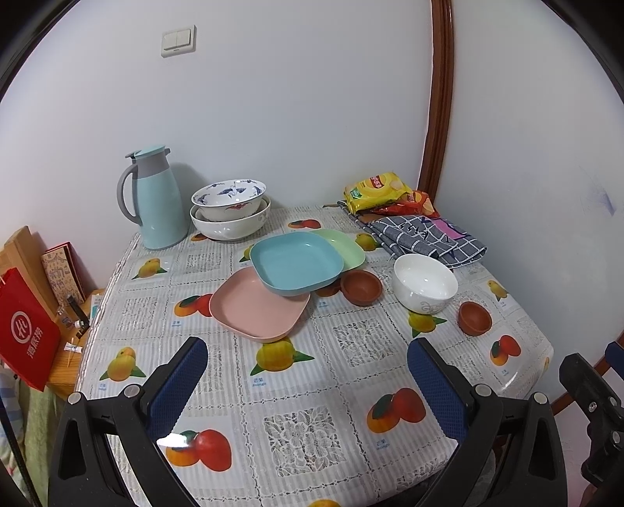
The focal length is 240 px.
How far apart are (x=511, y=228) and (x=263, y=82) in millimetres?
773

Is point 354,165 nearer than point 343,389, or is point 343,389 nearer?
point 343,389

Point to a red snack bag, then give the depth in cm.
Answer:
[419, 202], 61.5 cm

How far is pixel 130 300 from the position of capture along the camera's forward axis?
0.36 meters

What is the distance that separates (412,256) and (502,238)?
39.3 centimetres

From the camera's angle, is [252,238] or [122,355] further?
[252,238]

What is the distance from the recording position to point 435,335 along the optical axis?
0.34 m

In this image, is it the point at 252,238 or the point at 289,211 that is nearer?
the point at 252,238

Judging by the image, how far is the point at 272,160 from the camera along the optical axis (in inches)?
23.74

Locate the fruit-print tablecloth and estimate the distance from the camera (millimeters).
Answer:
[312, 389], 274 millimeters

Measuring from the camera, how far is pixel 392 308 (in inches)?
15.37

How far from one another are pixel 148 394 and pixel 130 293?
42.8 centimetres

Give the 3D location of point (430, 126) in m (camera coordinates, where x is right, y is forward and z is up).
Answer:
(0.424, 0.641, 0.505)

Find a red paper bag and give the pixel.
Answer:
[25,331]

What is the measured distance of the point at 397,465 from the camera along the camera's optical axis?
7.53 inches

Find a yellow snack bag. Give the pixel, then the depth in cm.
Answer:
(376,189), 60.8 cm

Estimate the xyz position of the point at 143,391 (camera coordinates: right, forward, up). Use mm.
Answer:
(-59, 63, -43)

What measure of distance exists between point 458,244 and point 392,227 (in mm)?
191

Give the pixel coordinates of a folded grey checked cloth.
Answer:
[427,240]

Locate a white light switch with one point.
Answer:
[178, 40]

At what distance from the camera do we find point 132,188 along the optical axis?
0.41m

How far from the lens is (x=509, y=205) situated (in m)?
0.47

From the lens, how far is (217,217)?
480 millimetres
